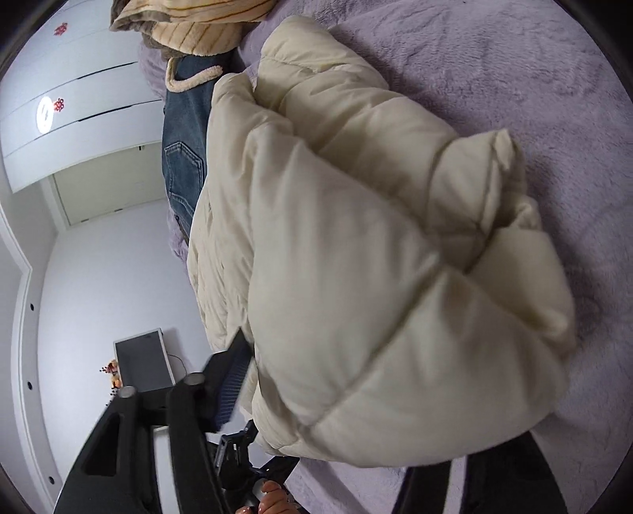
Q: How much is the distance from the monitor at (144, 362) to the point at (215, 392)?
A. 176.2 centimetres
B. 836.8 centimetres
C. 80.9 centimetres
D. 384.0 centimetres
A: A
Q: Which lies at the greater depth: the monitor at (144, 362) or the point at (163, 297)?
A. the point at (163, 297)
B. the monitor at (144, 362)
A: A
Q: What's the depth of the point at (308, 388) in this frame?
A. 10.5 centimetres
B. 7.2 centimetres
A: B
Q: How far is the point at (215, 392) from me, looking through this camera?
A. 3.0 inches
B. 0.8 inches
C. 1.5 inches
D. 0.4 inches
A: A
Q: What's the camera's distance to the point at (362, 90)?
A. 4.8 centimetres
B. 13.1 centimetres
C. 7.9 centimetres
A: C
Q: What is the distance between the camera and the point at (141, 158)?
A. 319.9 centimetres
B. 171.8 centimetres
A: B
